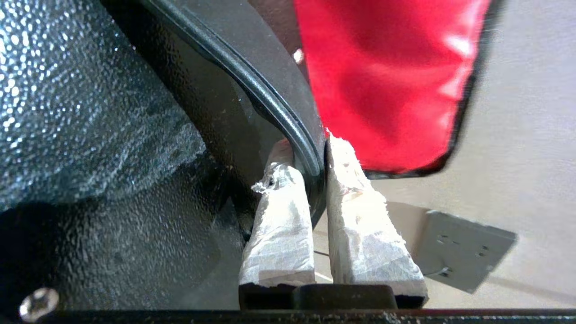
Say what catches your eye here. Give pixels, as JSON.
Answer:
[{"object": "case", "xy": [274, 103]}]

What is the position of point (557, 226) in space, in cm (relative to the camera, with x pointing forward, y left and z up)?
(27.8, -25.9, -6.1)

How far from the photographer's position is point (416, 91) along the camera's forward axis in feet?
0.738

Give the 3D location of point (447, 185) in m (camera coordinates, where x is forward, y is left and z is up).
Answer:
(0.301, -0.164, -0.023)

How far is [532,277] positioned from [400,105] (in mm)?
297

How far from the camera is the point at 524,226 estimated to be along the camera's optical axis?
0.295m

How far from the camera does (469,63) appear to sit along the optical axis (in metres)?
0.205

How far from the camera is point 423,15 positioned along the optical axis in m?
0.185

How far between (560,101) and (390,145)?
119 millimetres

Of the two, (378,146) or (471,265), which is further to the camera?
(471,265)

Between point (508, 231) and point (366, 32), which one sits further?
point (508, 231)

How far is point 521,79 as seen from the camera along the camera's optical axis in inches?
7.89

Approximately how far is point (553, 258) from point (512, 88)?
0.224 meters

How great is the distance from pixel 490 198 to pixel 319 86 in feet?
0.682

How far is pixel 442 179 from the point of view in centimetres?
29.7

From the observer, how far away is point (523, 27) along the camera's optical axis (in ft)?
0.590

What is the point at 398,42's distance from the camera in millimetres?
200

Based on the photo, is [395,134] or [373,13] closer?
[373,13]
